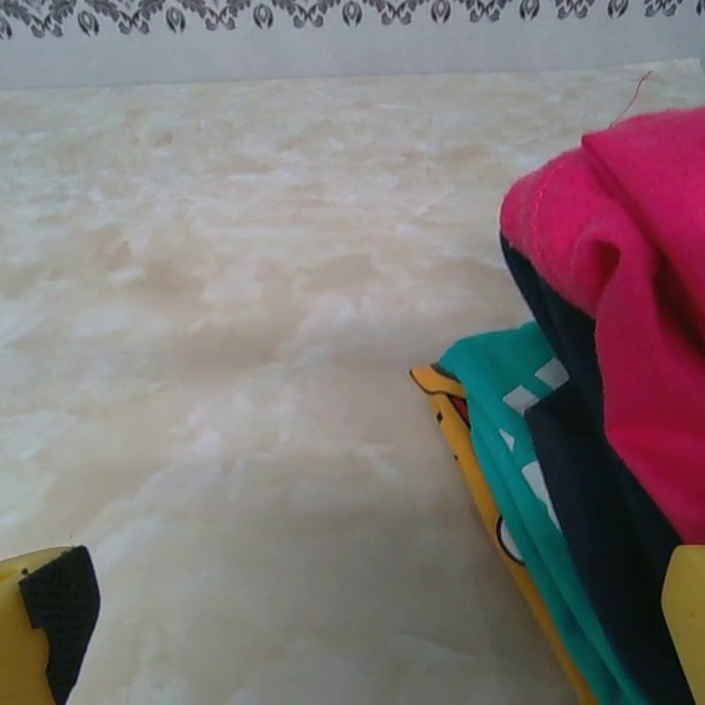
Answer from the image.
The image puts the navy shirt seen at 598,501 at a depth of 5 inches.
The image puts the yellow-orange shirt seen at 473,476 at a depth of 7 inches.
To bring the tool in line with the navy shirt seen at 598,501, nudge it right.
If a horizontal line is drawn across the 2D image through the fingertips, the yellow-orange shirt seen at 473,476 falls above it.
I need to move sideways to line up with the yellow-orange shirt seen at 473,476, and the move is 1 inch right.
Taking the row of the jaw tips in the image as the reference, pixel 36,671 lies below it.
